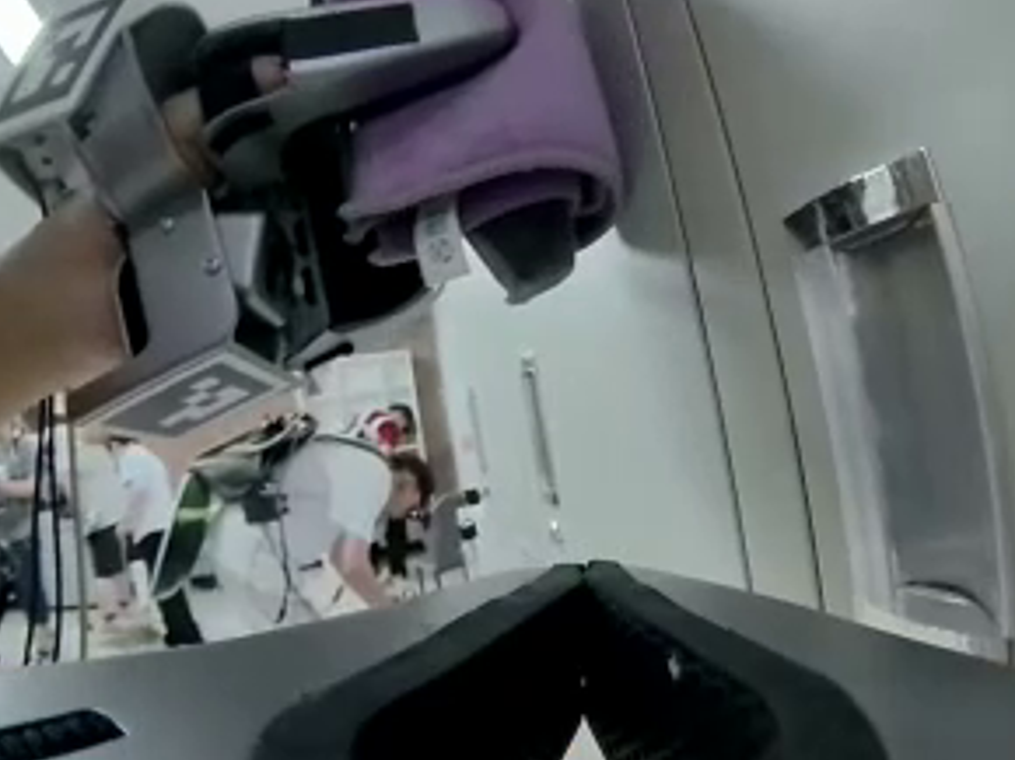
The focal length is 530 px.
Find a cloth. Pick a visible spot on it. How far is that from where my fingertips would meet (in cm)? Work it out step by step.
Where the fingertips would meet: pixel (548, 559), depth ≈ 10.7 cm
Cloth: pixel (516, 138), depth ≈ 16.0 cm
Forward = object depth - fingertip depth = 16.0 - 10.7 = 5.3 cm
Right of the fingertips ≈ -1.3 cm
Down from the fingertips ≈ -10.7 cm
Total distance = sqrt(forward^2 + right^2 + down^2) = sqrt(5.3^2 + (-1.3)^2 + (-10.7)^2) = 12.0 cm
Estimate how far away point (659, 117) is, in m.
0.173
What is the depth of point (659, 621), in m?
0.083
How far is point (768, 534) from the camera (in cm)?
14.1
